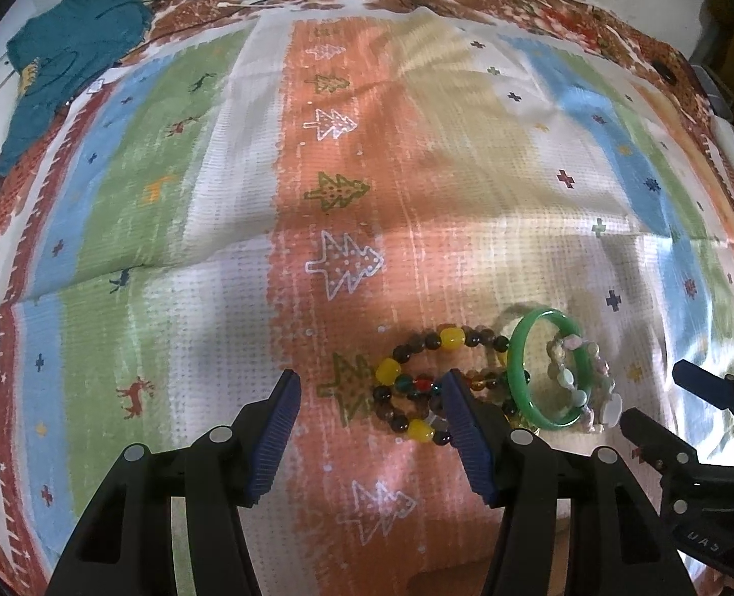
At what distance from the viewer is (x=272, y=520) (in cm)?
12.3

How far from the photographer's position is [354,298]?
0.558 ft

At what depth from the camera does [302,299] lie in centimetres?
16.7

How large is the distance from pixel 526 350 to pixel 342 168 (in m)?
0.170

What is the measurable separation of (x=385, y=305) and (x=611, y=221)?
19.6cm

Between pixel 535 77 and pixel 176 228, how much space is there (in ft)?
1.374

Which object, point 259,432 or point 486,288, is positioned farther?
point 486,288

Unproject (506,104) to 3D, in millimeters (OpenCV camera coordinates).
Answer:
(136, -190, 239)

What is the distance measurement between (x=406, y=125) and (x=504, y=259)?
133mm

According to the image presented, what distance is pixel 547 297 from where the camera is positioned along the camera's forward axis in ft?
0.579

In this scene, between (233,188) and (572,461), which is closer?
(572,461)

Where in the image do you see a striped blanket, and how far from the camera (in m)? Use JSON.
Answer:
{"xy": [173, 250], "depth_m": 0.173}

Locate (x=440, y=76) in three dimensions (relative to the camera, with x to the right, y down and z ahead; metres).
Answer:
(0.075, -0.227, 0.252)

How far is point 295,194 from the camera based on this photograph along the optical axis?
0.645 ft

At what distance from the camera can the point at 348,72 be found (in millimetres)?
246

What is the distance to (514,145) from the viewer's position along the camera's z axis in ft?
0.711

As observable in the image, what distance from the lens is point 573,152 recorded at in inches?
8.68

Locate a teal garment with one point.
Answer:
[69,58]

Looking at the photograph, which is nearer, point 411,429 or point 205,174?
point 411,429
